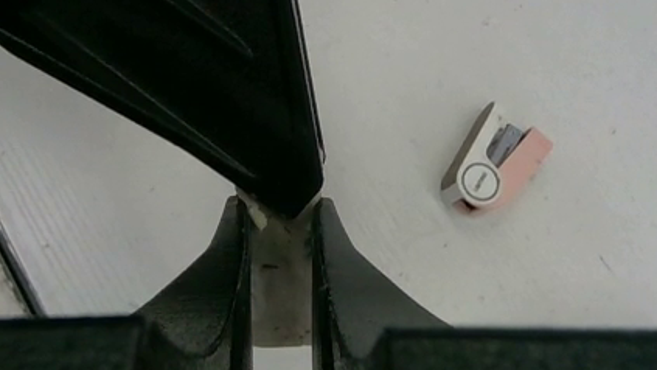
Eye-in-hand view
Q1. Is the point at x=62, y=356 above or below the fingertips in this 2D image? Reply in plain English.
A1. In the 2D image, the point at x=62, y=356 is below the fingertips.

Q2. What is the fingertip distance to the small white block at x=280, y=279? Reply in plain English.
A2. Straight-line range from the fingertips to the small white block at x=280, y=279: 2.0 cm.

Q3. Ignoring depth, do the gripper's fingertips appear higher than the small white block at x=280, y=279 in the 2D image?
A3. Yes.

